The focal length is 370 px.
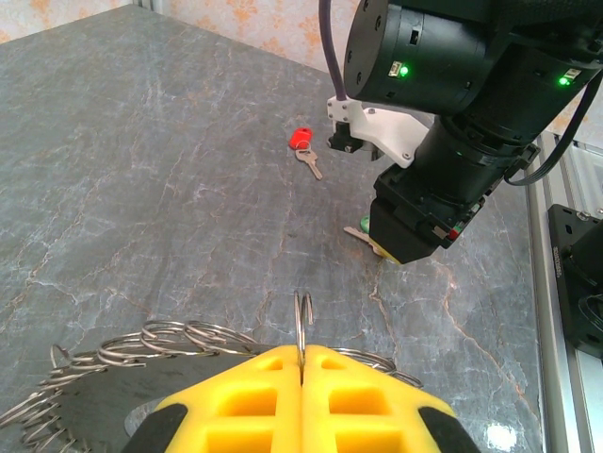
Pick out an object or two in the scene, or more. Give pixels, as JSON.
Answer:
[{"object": "keyring", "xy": [104, 401]}]

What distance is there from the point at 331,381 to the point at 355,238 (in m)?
0.292

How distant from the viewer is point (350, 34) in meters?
0.209

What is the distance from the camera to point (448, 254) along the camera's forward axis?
366 mm

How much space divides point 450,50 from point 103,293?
273 mm

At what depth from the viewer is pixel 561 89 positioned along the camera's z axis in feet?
0.594

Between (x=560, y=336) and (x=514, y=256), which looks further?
(x=514, y=256)

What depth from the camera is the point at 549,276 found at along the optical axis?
36.8cm

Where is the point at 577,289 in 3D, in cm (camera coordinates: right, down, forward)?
(26.8, 5.9, 35.0)

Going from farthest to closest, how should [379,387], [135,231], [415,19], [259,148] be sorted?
[259,148]
[135,231]
[415,19]
[379,387]

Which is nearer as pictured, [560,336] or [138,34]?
[560,336]

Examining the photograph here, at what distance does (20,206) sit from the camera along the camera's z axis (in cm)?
31.5

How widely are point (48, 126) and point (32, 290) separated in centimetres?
21.0

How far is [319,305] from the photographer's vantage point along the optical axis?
0.301m

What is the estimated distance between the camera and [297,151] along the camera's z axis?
0.437 meters

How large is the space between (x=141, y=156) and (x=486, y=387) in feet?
1.238

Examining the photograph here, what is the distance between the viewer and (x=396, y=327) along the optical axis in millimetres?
298

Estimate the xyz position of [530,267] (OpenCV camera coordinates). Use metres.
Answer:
(0.238, 0.041, 0.374)
